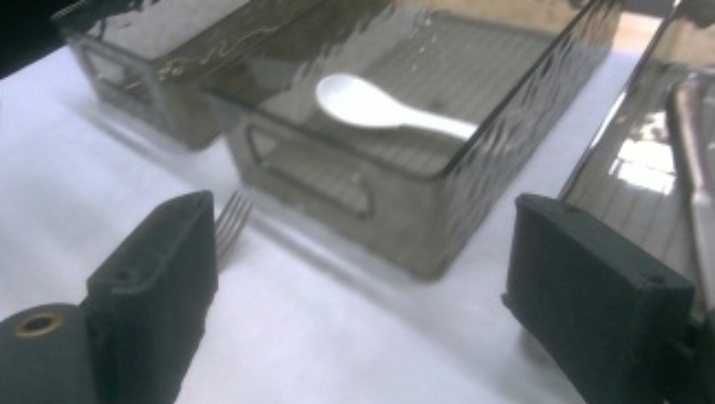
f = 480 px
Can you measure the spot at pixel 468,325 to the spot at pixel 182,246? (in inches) approximately 7.2 in
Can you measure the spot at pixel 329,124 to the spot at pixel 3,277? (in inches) approximately 9.1 in
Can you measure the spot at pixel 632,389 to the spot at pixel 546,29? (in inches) approximately 14.8 in
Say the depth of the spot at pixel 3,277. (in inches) approximately 11.0 in
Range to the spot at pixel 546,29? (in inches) approximately 15.5 in
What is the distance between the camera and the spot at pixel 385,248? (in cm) approximately 24.9 cm
